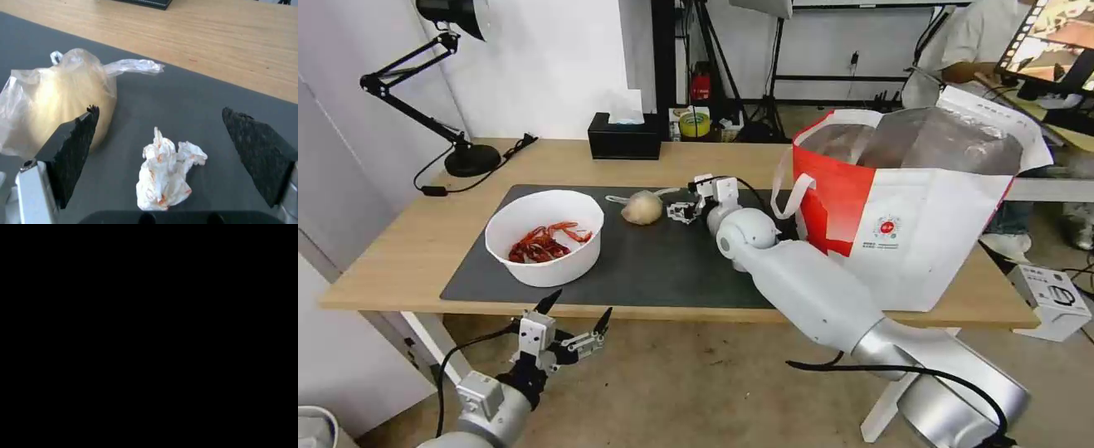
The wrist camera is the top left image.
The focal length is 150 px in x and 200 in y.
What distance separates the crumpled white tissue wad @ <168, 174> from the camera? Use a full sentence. In this image, the depth of the crumpled white tissue wad @ <168, 174> is roughly 115 mm.
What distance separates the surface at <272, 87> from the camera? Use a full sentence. In this image, the depth of the surface at <272, 87> is roughly 202 mm.
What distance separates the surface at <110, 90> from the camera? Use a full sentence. In this image, the depth of the surface at <110, 90> is roughly 158 mm.
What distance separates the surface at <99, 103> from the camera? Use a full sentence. In this image, the depth of the surface at <99, 103> is roughly 145 mm.
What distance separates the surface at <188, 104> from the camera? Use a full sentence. In this image, the depth of the surface at <188, 104> is roughly 188 mm.
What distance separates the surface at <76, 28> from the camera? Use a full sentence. In this image, the depth of the surface at <76, 28> is roughly 300 mm.
